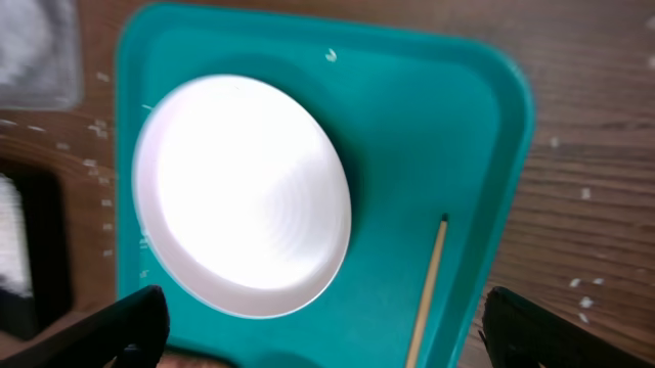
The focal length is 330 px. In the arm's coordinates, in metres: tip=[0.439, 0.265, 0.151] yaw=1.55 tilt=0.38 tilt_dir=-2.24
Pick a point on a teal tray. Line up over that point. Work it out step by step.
Teal tray: at (417, 101)
Going straight down, the gripper lands at: (389, 192)
Offset right in the picture ≈ 0.016 m
Offset up in the picture ≈ 0.061 m
Picture right, in the arm's axes = (cos(yaw), sin(yaw)) = (cos(1.55), sin(1.55)) = (0.021, 1.000)
Picture up, in the arm's axes = (-sin(yaw), cos(yaw)) = (-1.000, 0.021)
Move = offset right × picture right + offset up × picture up = 0.016 × (0.021, 1.000) + 0.061 × (-1.000, 0.021) = (-0.061, 0.017) m
New position = tip + move = (0.439, 0.265) + (-0.061, 0.017) = (0.378, 0.282) m
Length of the move = √((-0.061)² + 0.017²) = 0.063 m
Lined up before moving (within 0.02 m)? 0.063 ≥ 0.02, so no
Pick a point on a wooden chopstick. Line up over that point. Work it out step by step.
Wooden chopstick: at (433, 270)
Going straight down, the gripper lands at: (389, 192)
Offset right in the picture ≈ 0.033 m
Offset up in the picture ≈ -0.053 m
Picture right, in the arm's axes = (cos(yaw), sin(yaw)) = (cos(1.55), sin(1.55)) = (0.021, 1.000)
Picture up, in the arm's axes = (-sin(yaw), cos(yaw)) = (-1.000, 0.021)
Move = offset right × picture right + offset up × picture up = 0.033 × (0.021, 1.000) + (-0.053) × (-1.000, 0.021) = (0.054, 0.032) m
New position = tip + move = (0.439, 0.265) + (0.054, 0.032) = (0.493, 0.297) m
Length of the move = √(0.054² + 0.032²) = 0.063 m
Lined up before moving (within 0.02 m)? 0.063 ≥ 0.02, so no
